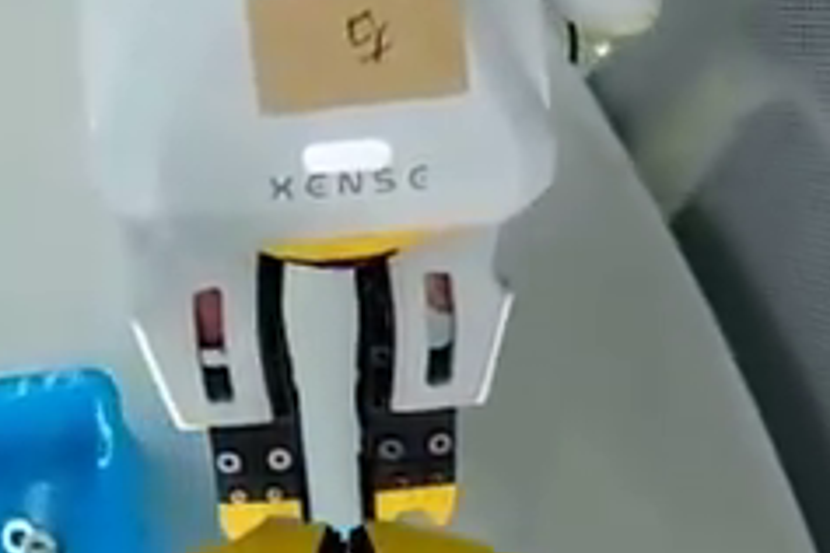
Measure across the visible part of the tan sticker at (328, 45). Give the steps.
Real size ≈ 2.5 cm
Edges: (254, 53), (463, 32)
Size in pixels = √((463 - 254)² + (53 - 32)²) = 210 px
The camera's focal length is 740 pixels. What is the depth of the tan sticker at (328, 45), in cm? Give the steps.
Depth = focal length · real size / size in pixels = 740 · 2.5 / 210 = 8.8 cm
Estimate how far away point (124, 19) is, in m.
0.096
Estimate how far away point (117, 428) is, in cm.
23.4
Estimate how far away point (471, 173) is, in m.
0.091
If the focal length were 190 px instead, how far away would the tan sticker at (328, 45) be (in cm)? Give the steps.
Depth = focal length · real size / size in pixels = 190 · 2.5 / 210 = 2.3 cm
